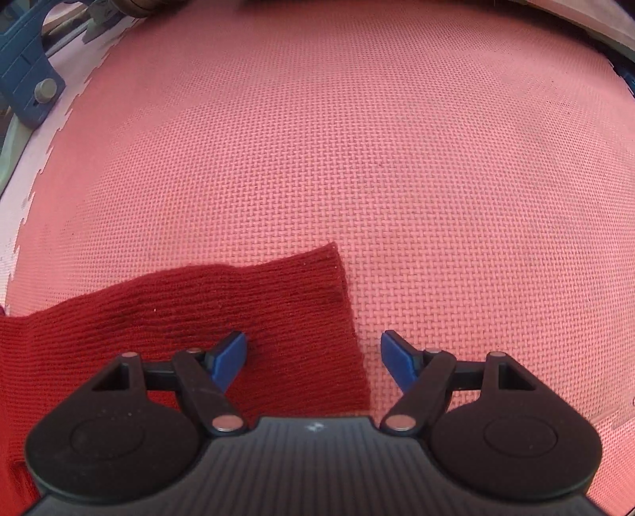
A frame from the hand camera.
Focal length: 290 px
the point at [334, 261] observed depth ... 16 centimetres
depth at the point at [263, 305] ... 15 centimetres
depth at the point at [297, 135] ... 18 centimetres
nearest pick (the point at [424, 405], the point at [136, 347]) ... The point at [424, 405]
range the point at [297, 135] to the point at [87, 245] ... 19 centimetres
nearer of the point at [87, 245] and the point at [170, 104] ... The point at [87, 245]
straight-line distance the point at [263, 305] to the point at [170, 104] ... 21 centimetres
